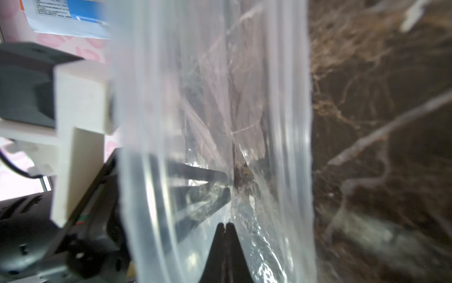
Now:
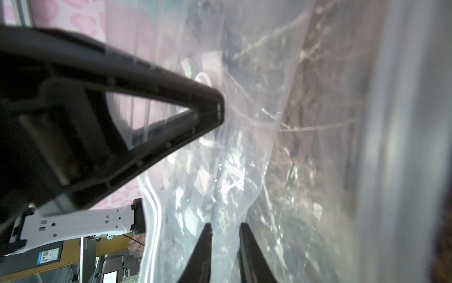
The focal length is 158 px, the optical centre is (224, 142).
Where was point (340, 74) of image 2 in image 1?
[246, 83]
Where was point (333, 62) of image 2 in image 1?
[241, 74]
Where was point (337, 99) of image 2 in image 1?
[247, 104]
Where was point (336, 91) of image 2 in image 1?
[246, 98]
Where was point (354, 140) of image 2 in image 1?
[261, 137]
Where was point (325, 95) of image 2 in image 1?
[241, 101]
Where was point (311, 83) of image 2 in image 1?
[233, 93]
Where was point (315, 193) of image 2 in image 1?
[249, 186]
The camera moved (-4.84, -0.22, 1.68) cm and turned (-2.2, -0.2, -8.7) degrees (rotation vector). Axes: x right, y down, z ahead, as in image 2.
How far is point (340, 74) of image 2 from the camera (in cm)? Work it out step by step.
Same point in image 1: (246, 83)
Lens distortion: small, but non-square pixels can throw off triangulation
Depth ~ 9.7 cm
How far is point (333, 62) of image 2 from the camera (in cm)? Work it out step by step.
Same point in image 1: (241, 74)
Lens distortion: small, but non-square pixels can throw off triangulation
Depth ~ 10.0 cm
